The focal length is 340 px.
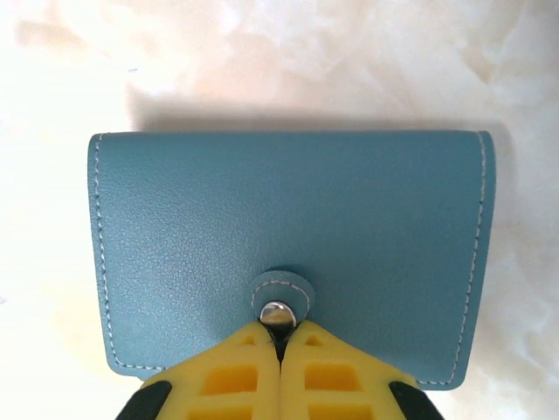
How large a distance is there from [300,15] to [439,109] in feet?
0.154

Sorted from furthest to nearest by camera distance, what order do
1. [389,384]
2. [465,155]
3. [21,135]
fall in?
[21,135] → [465,155] → [389,384]

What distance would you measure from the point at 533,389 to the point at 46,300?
173mm

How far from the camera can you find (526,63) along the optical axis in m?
0.091

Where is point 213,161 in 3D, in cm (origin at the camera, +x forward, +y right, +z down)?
(8.8, -1.7, -1.3)

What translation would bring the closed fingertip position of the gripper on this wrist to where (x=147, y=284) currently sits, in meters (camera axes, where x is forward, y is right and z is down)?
(0.001, -0.037, -0.016)

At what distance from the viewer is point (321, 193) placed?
3.43 inches

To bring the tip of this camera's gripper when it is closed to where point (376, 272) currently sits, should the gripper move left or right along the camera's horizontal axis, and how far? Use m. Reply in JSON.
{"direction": "right", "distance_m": 0.024}

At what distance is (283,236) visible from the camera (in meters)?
0.089

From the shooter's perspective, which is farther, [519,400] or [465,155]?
[519,400]

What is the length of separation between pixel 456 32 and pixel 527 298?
0.272 ft

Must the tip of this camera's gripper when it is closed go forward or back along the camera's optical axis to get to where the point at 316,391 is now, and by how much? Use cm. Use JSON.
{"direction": "back", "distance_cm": 3.3}

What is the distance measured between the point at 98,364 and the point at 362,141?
0.410 feet

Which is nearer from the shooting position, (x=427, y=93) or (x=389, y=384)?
(x=389, y=384)

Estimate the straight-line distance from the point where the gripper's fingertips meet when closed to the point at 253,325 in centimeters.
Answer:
1.1

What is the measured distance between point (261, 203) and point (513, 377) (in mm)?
105

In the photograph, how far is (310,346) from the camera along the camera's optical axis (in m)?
0.077

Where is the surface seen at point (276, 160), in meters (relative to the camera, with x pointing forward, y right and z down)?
(0.087, -0.001, -0.013)

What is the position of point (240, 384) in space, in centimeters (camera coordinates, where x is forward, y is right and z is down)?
(7.1, -0.8, 3.5)

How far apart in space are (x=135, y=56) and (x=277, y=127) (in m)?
0.047

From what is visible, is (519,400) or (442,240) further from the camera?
(519,400)

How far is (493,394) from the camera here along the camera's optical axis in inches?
4.60

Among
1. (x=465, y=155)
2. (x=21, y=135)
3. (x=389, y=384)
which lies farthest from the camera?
(x=21, y=135)

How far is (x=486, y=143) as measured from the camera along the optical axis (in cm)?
8.4

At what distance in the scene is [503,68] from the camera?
0.092 m

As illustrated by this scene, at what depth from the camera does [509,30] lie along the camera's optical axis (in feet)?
0.295

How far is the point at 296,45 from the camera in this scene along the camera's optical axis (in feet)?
0.314
